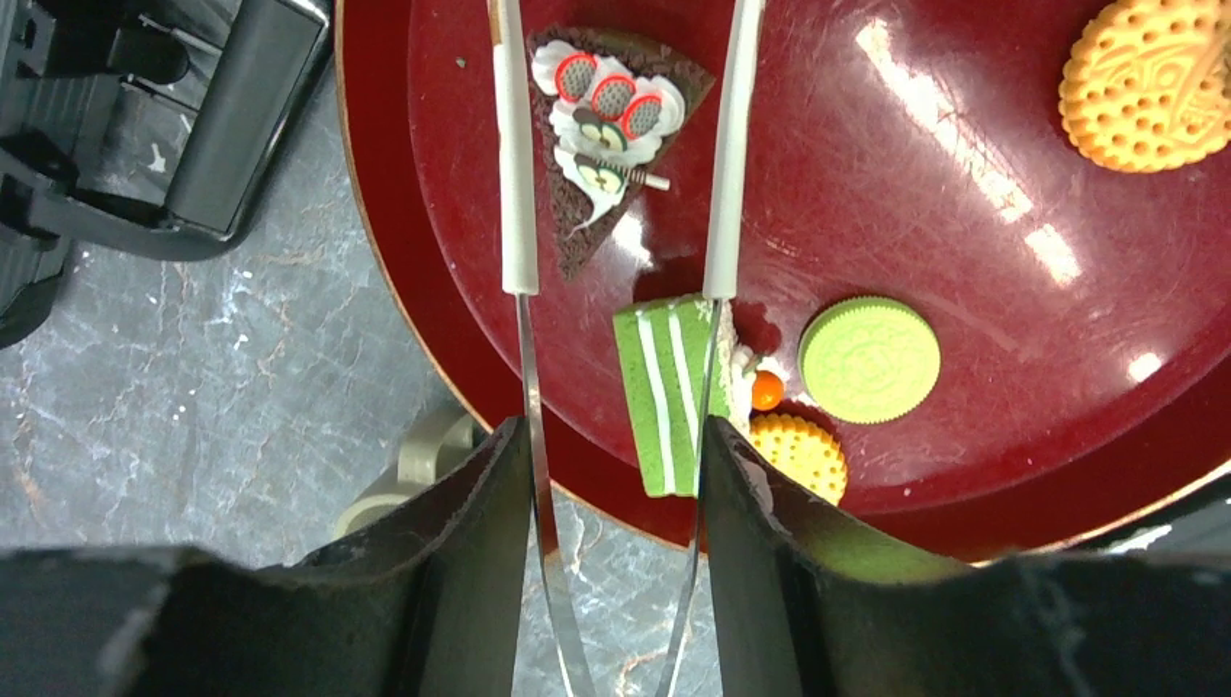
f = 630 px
| 3D dist the green round near x=870, y=347 to the brown slice near x=652, y=58 | 11.4 centimetres |
| object width the green round | 4.5 centimetres |
| depth to the brown slice near x=652, y=58 | 16.4 centimetres |
| the green round depth value | 20.7 centimetres |
